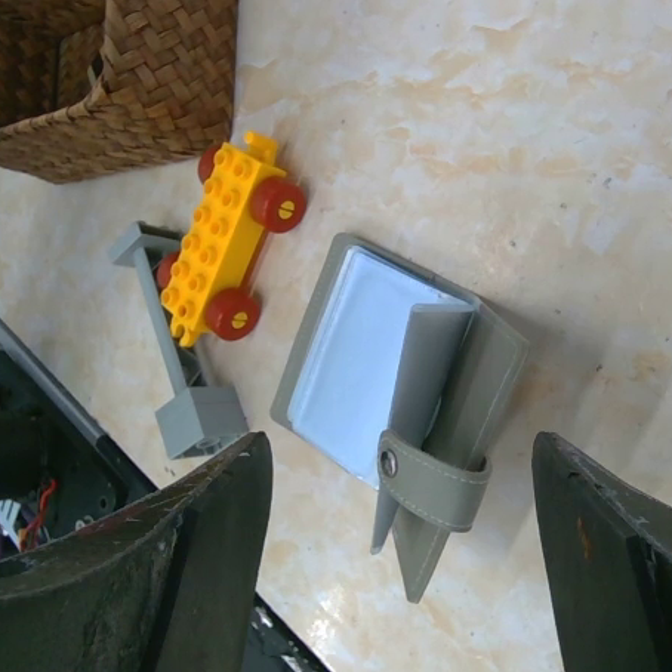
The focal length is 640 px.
The lateral move that lines the hand up with the red wheel at pixel <277, 203> is 6.7 cm to the left.
From the hand's current position, the brown woven tray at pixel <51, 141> is to the left.
The forward distance from the fingertips along the tool axis to the brown woven tray is 24.9 cm.
